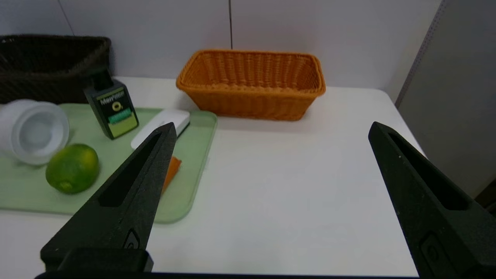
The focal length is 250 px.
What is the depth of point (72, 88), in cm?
53.2
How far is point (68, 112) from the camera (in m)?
0.549
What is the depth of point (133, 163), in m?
0.090
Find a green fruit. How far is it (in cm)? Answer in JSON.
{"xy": [73, 167], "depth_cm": 36.1}
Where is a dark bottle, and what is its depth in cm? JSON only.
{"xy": [105, 92], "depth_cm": 42.9}
